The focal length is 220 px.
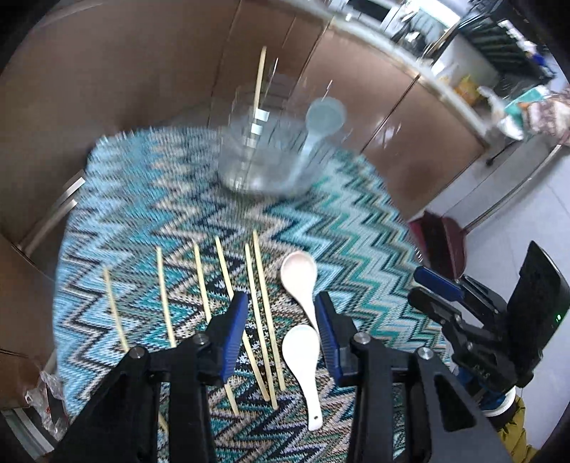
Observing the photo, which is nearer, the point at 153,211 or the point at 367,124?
the point at 153,211

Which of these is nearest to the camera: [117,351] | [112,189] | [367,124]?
[117,351]

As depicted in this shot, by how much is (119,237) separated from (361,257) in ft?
1.107

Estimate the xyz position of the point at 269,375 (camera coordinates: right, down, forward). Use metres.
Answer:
(-0.013, 0.141, 0.196)

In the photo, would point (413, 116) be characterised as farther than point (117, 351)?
Yes

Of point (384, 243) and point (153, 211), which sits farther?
point (384, 243)

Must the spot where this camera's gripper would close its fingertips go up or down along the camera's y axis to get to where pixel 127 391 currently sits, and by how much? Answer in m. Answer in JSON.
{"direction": "down", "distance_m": 0.017}

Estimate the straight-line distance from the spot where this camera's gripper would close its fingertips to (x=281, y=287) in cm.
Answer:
12.6

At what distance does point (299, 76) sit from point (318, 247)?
0.931 meters

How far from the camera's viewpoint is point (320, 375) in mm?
215

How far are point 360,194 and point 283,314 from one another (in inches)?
10.99

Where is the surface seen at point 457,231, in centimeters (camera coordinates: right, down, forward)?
(64.7, -3.0, 61.9)

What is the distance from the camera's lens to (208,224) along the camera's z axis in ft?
0.854

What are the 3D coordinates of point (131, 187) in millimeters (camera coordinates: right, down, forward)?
(-207, -73, 243)

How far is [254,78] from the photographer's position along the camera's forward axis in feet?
1.836

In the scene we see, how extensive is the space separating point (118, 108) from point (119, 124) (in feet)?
0.112

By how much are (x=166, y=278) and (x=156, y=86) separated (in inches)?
14.05

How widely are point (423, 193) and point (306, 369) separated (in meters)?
1.095

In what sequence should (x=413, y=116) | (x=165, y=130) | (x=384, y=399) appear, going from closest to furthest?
(x=384, y=399), (x=165, y=130), (x=413, y=116)

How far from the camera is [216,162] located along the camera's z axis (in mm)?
312

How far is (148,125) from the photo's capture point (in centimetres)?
34.3

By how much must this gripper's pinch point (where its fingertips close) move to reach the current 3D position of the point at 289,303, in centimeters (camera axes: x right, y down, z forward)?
(0.9, 3.9, 11.8)

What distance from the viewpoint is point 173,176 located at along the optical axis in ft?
0.899

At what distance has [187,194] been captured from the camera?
269 millimetres

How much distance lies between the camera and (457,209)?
71.5 centimetres

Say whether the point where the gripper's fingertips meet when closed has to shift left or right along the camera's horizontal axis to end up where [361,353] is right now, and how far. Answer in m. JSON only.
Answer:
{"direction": "right", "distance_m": 0.031}

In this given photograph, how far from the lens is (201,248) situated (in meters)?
0.243
